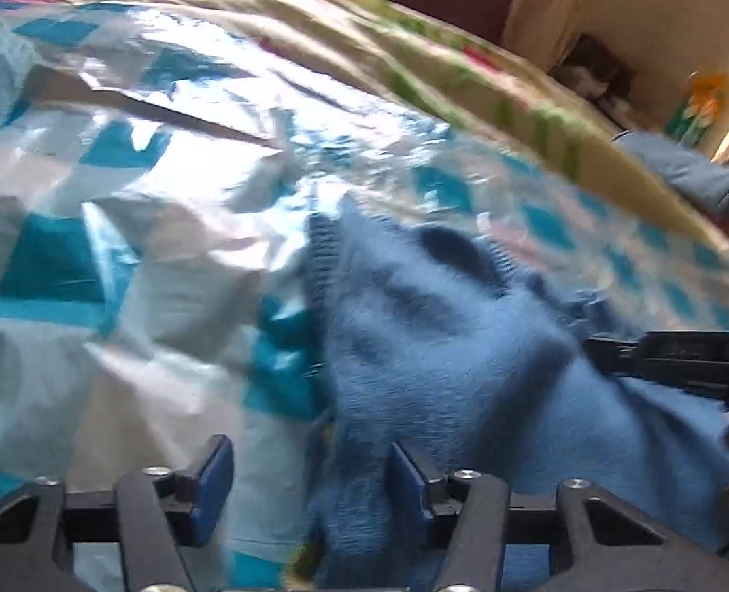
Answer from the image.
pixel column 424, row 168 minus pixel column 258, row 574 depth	27.9 cm
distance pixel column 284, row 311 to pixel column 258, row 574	11.3 cm
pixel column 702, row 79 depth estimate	150.4 cm
